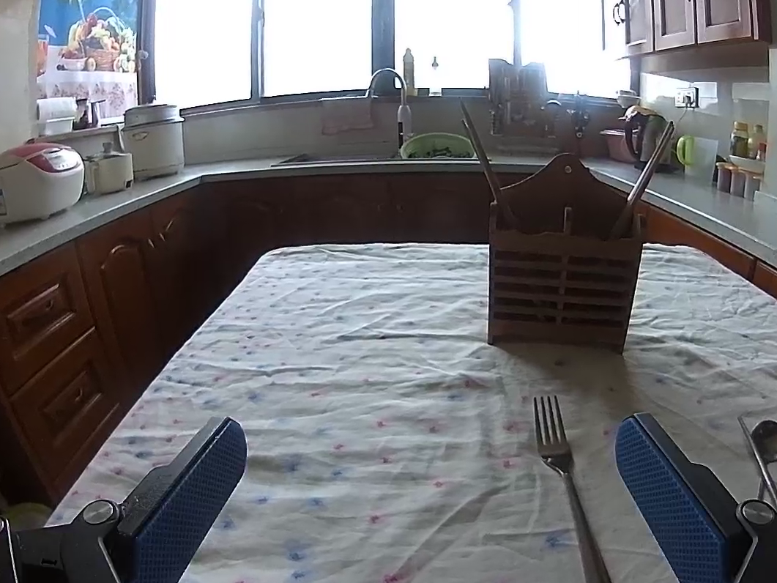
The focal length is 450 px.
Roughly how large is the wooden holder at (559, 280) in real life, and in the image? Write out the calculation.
True size: about 19.2 cm
Opposite edges: (560, 343), (571, 154)
Size in pixels = sqrt((571 - 560)^2 + (343 - 154)^2) = 189 px
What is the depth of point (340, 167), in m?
1.487
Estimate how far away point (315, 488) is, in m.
0.263
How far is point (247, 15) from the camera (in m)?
1.920
